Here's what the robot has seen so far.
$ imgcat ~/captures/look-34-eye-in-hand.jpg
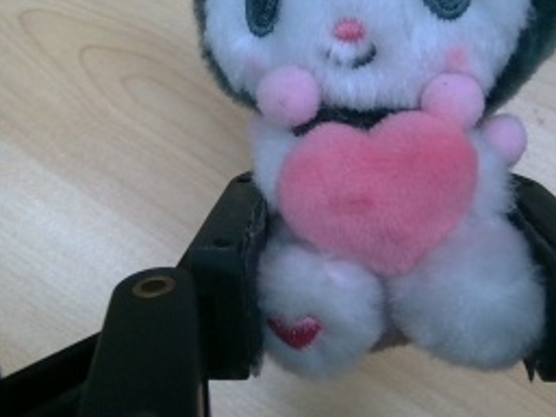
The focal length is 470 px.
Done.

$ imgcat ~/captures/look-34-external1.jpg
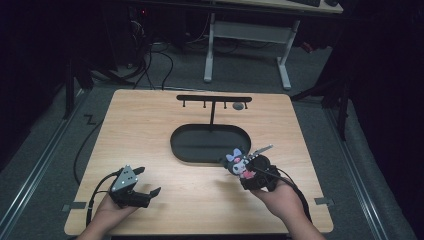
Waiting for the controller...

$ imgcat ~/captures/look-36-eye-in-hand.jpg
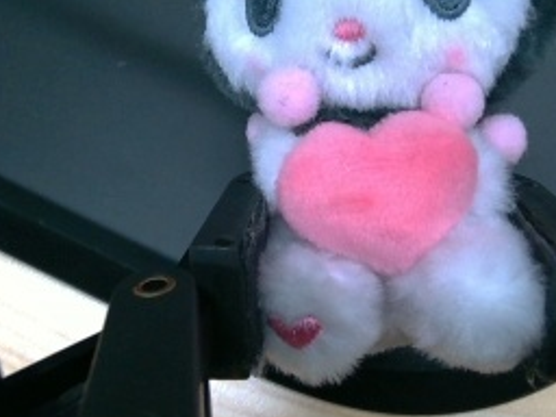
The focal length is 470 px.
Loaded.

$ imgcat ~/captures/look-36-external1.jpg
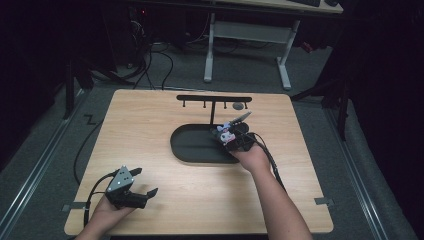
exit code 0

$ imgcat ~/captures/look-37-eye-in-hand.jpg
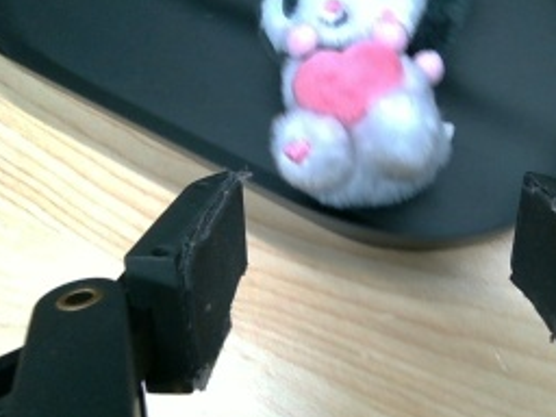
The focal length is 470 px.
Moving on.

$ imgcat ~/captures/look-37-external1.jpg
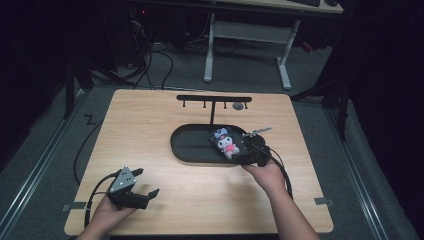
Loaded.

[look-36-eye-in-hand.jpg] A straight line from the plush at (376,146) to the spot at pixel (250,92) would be 23 mm long.
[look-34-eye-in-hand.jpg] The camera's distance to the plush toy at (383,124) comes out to 63 mm.
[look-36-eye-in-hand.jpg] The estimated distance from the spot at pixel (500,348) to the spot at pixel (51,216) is 137 mm.
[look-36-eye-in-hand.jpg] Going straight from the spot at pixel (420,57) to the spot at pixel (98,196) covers 121 mm.
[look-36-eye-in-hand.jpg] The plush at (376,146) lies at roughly 61 mm from the camera.
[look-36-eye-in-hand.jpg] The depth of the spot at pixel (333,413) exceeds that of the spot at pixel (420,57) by 83 mm.
